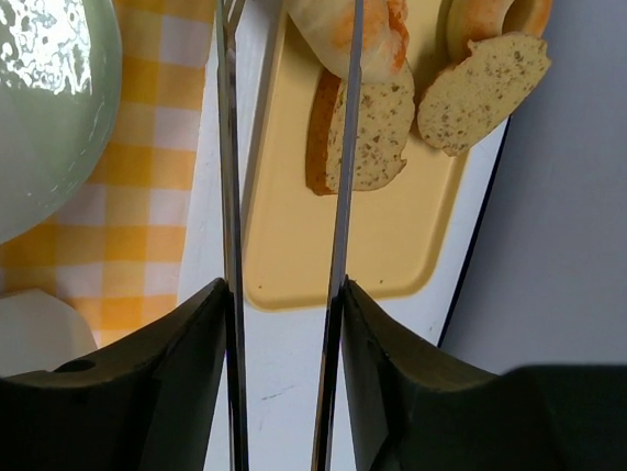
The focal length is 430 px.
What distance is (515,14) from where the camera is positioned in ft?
1.13

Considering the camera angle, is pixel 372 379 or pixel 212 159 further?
pixel 212 159

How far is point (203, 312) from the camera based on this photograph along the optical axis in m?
0.11

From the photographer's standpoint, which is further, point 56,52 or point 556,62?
point 556,62

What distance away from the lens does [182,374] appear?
0.295ft

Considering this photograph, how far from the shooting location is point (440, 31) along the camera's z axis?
360mm

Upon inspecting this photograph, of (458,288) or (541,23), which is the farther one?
(458,288)

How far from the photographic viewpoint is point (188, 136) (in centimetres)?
26.0

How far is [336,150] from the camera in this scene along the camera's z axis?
1.026 feet

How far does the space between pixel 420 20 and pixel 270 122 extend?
0.15 meters

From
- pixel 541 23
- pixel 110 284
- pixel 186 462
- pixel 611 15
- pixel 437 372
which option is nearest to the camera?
pixel 437 372

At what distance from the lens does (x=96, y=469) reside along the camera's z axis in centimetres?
5.9

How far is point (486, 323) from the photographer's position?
1.628ft

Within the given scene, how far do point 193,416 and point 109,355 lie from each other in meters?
0.03

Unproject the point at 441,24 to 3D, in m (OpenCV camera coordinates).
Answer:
(0.106, -0.175, 0.358)

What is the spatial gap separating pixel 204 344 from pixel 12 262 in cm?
19.3

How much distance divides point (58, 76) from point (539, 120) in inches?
17.29

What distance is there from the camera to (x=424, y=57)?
1.178 feet

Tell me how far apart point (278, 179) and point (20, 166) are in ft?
0.54

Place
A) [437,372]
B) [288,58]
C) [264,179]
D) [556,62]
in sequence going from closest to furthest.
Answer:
1. [437,372]
2. [288,58]
3. [264,179]
4. [556,62]

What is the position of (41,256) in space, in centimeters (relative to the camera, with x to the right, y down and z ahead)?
(-15.9, 1.2, 24.5)

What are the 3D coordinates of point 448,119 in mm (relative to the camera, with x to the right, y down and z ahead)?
(111, -96, 357)

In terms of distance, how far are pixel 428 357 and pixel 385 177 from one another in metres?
0.28
